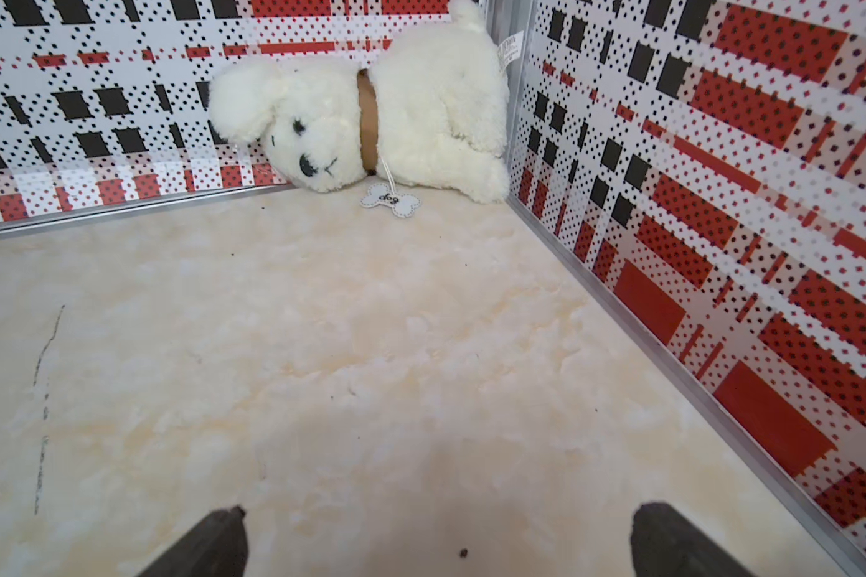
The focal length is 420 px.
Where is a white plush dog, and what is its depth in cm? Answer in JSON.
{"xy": [291, 101], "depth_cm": 36.2}
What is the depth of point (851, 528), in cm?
26.0
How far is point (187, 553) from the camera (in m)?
0.08
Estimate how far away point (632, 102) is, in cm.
33.9
